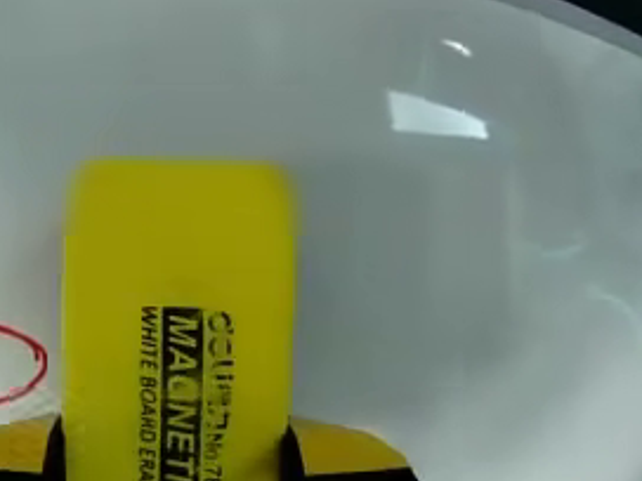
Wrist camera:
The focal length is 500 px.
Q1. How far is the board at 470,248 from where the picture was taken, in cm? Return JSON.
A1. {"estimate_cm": 16.6}

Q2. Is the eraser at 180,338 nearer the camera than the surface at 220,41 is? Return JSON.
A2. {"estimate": true}

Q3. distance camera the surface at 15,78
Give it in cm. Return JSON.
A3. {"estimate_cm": 12.6}

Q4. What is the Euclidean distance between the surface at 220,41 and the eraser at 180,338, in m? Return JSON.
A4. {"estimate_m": 0.101}

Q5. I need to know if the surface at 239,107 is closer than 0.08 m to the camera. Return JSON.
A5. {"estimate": false}

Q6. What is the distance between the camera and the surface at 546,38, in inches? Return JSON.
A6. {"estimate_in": 7.8}

